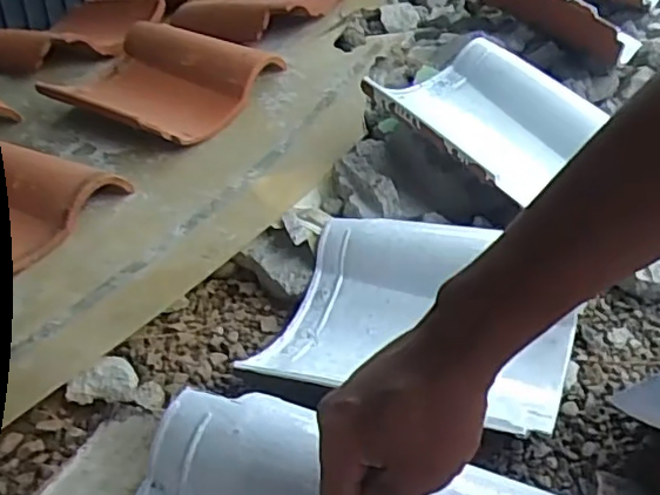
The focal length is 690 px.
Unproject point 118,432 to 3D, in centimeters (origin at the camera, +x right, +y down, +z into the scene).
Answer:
(-18.7, 16.3, 60.7)

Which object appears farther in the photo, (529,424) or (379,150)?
(379,150)

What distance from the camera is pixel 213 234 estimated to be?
943 millimetres

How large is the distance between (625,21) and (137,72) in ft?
3.531

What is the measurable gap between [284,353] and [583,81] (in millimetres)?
872

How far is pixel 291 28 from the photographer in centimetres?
135.9

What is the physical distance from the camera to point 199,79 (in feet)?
4.098

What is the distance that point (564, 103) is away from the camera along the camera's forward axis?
1047mm

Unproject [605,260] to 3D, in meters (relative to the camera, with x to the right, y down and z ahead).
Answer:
(0.133, 0.006, 0.331)

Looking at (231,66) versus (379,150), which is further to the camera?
(231,66)

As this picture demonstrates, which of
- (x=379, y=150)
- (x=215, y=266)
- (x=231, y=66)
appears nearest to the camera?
(x=215, y=266)

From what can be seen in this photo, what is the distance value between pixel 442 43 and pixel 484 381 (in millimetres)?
1089

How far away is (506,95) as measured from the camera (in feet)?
3.497

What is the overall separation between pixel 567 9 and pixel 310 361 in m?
0.850

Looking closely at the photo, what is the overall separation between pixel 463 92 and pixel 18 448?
79.8 cm

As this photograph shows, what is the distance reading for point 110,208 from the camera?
1020 mm

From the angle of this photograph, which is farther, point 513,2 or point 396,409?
point 513,2

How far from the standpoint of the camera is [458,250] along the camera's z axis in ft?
2.701

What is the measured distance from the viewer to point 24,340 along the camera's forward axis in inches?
30.79

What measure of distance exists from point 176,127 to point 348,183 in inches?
12.30

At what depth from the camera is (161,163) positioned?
3.692ft

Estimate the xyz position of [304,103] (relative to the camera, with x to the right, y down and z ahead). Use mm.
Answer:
(-44, -253, 1209)

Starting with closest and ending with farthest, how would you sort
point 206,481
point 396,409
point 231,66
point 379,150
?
point 396,409 < point 206,481 < point 379,150 < point 231,66
